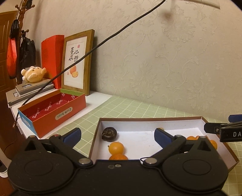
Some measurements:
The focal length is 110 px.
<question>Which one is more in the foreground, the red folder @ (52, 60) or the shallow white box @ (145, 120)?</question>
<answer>The shallow white box.</answer>
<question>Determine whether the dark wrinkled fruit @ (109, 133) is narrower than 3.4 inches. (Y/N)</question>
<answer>Y.</answer>
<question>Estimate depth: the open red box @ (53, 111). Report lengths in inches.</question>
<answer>Roughly 11.7 inches.</answer>
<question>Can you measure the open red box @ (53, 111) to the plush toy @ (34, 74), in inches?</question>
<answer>Roughly 19.3 inches.</answer>
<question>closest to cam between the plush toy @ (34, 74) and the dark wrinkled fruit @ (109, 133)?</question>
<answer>The dark wrinkled fruit.</answer>
